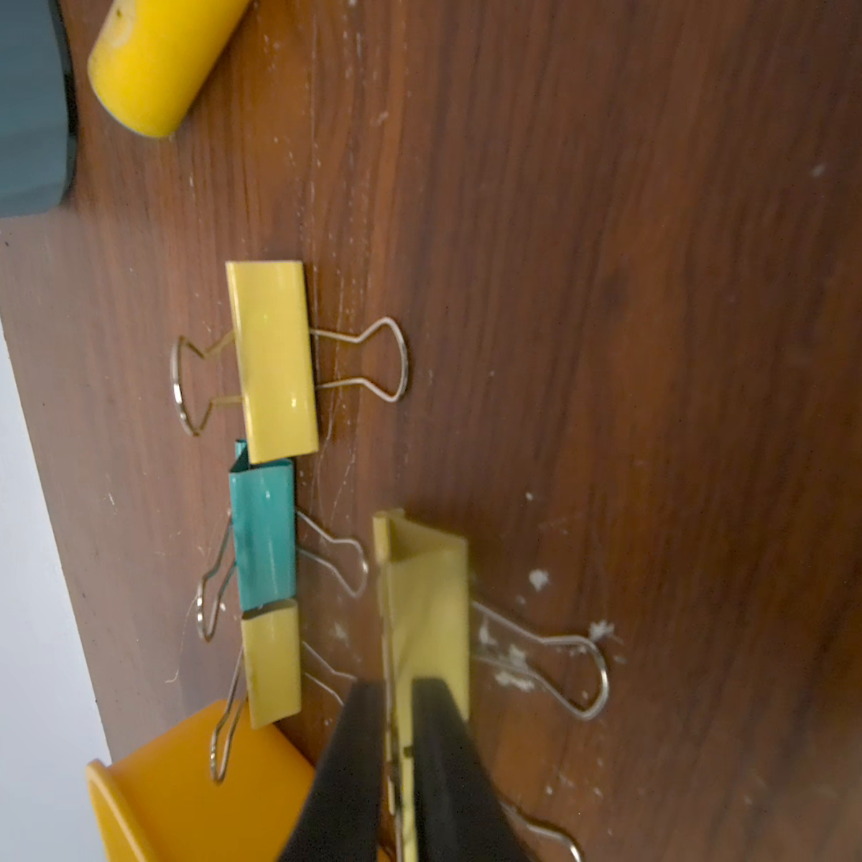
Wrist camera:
> Which vertical direction in the image is the yellow binder clip @ (269, 336) from the teal clip @ (260, 483)? Choose up or down.
a. down
b. up
b
> From the camera's viewpoint, is the gripper to the left of the yellow binder clip @ (269, 336)?
a. Yes
b. No
b
> is the teal clip @ (260, 483) on the right of the claw?
a. No
b. Yes
a
> Will moving the gripper forward by 200 mm overshoot the teal clip @ (260, 483) at the fingertips?
a. Yes
b. No
a
